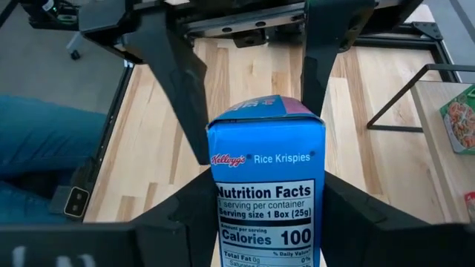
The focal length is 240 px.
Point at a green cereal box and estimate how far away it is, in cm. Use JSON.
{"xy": [457, 113], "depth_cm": 31.4}
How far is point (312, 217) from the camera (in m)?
0.087
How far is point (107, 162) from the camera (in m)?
0.455
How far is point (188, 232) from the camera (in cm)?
6.3
